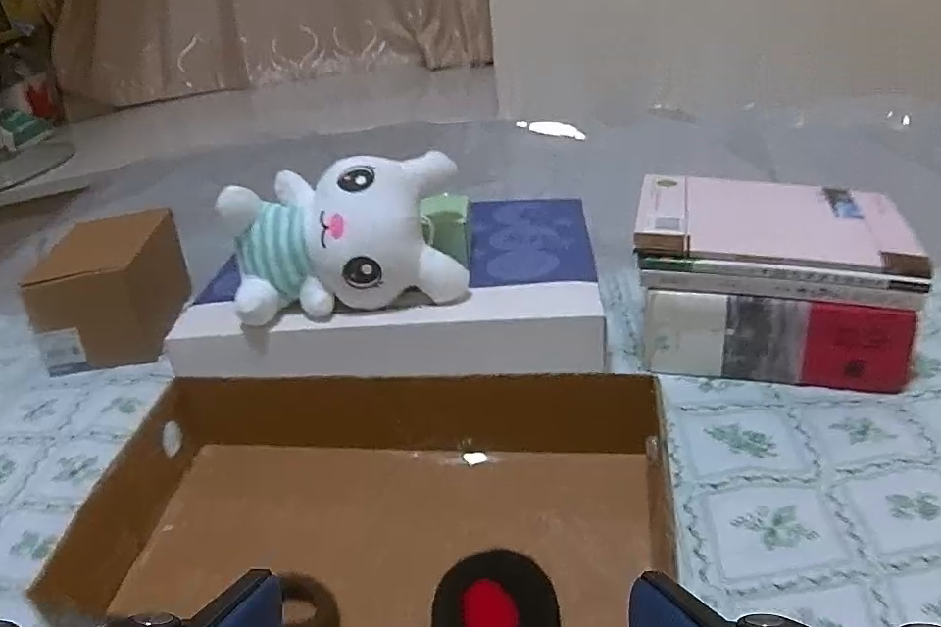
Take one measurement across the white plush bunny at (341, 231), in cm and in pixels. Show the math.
Physical span ~ 11.7 cm
Opposite edges: (333, 164), (352, 308)
Span in the image = sqrt((352 - 333)**2 + (308 - 164)**2) = 145 px
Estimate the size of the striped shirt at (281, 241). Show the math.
Physical span ~ 6.3 cm
Opposite edges: (262, 277), (300, 208)
Span in the image = sqrt((300 - 262)**2 + (277 - 208)**2) = 79 px
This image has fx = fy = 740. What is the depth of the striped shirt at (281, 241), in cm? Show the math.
Distance from the camera = focal length * physical span / span in the image = 740 * 6.3 / 79 = 59.0 cm
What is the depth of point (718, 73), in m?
1.233
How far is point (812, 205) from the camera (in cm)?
57.5
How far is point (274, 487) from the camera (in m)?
0.498
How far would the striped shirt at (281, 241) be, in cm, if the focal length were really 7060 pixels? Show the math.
Distance from the camera = focal length * physical span / span in the image = 7060 * 6.3 / 79 = 563.0 cm
